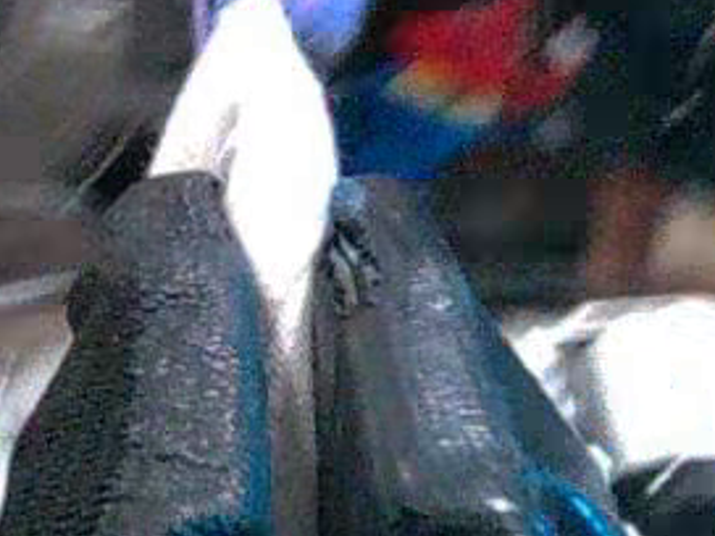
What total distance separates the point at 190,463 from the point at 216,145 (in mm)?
38

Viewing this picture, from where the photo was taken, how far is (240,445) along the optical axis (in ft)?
0.205

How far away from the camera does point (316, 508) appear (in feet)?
0.244

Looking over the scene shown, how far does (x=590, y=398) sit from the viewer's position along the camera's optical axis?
35.4cm

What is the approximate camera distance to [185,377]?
0.214 ft

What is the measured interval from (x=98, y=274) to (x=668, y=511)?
11.42 inches

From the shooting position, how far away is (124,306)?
70 mm

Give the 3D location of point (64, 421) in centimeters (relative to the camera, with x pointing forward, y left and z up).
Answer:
(6.5, 1.8, -1.0)

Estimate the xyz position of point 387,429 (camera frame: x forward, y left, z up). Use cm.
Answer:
(6.5, -0.1, -1.0)

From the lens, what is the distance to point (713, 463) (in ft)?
1.104

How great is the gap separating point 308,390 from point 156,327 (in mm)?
14

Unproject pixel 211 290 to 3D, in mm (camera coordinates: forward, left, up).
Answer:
(71, 10, -2)

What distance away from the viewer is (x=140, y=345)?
0.220 feet

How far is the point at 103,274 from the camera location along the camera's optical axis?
0.075 meters

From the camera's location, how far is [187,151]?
96 mm
